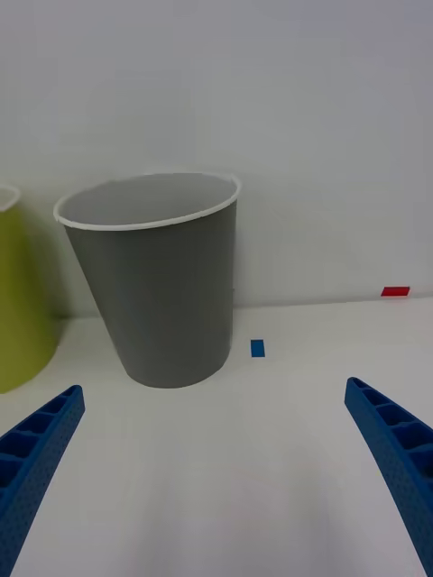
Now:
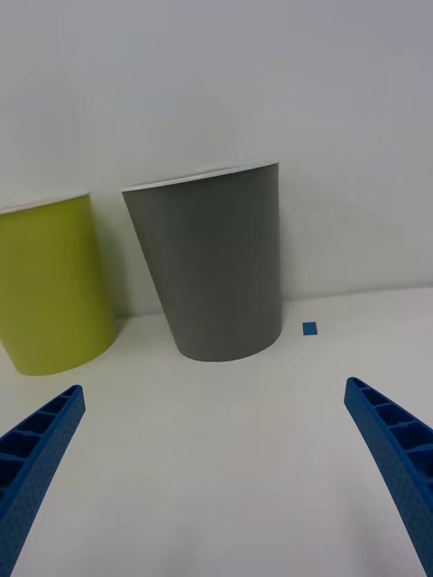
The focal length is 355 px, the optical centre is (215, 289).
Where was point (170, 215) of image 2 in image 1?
[123, 258]
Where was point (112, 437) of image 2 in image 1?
[63, 488]
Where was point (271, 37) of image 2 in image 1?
[238, 34]
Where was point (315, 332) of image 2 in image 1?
[263, 353]
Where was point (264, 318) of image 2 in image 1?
[216, 346]
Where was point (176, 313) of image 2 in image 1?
[126, 342]
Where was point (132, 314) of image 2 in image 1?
[69, 315]
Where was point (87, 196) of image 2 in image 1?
[18, 203]
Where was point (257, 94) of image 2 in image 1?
[219, 97]
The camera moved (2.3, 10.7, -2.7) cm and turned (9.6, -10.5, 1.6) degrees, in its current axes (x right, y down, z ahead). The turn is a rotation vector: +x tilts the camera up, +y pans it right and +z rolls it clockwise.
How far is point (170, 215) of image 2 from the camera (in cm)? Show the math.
Match in image 1: (123, 258)
Lens distortion: small
Without the rotation = (123, 258) rotated by (-9.6, 10.5, -1.6) degrees = (190, 319)
Disparity in y = 319 - 215 = 104 px
Pixels from centre = 319 - 289 = 30 px
Depth = (focal length * move down - pixels from centre * move ahead) / disparity = (355 * 10.7 - 30 * (-2.7)) / 104 = (3798.5 - (-81)) / 104 = 3879.5 / 104 = 37.3 cm
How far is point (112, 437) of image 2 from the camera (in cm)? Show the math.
Match in image 1: (63, 488)
Lens distortion: small
Without the rotation = (63, 488) rotated by (-9.6, 10.5, -1.6) degrees = (129, 563)
Disparity in y = 563 - 437 = 126 px
Pixels from centre = 563 - 289 = 274 px
Depth = (focal length * move down - pixels from centre * move ahead) / disparity = (355 * 10.7 - 274 * (-2.7)) / 126 = (3798.5 - (-739.8)) / 126 = 4538.3 / 126 = 36.0 cm
